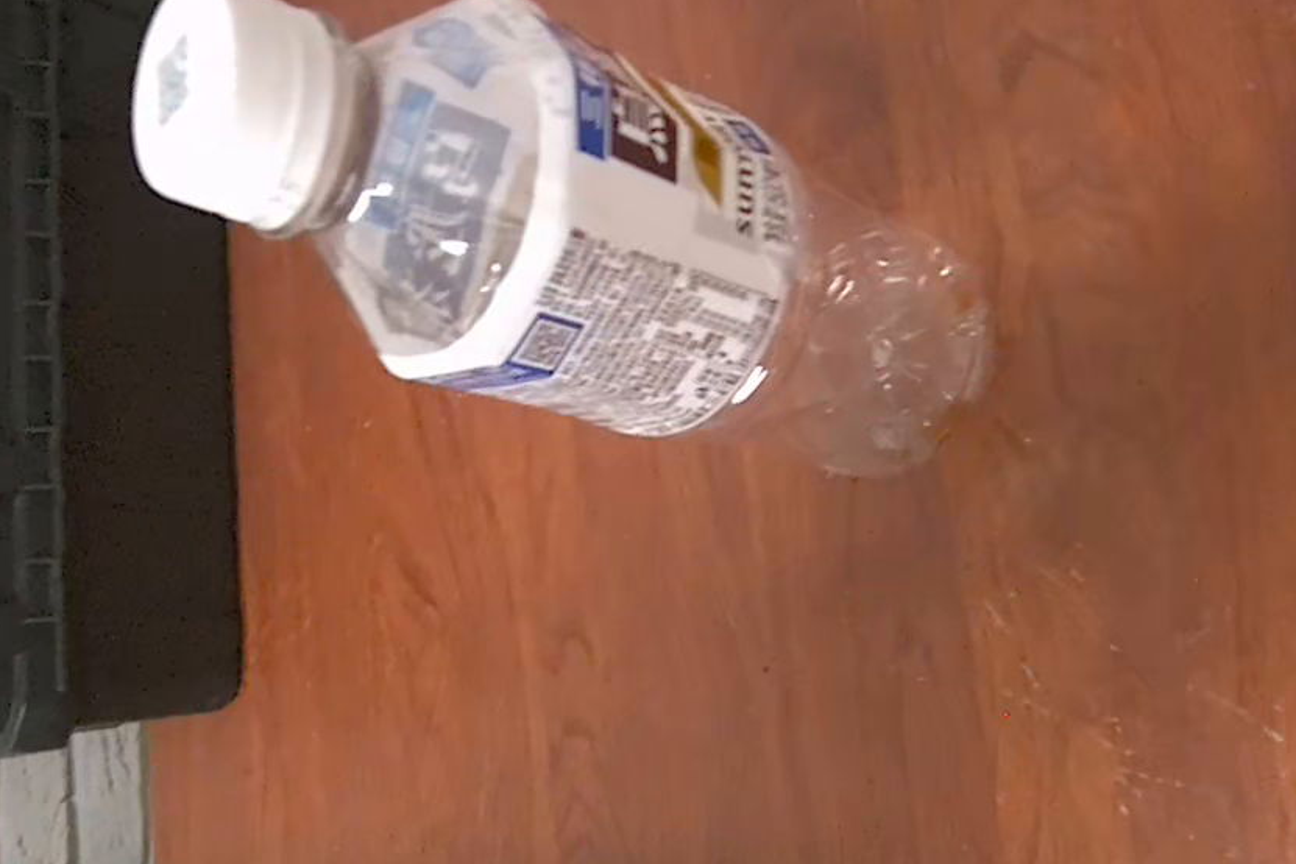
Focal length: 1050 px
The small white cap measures 32 mm across.
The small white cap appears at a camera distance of 144 mm.
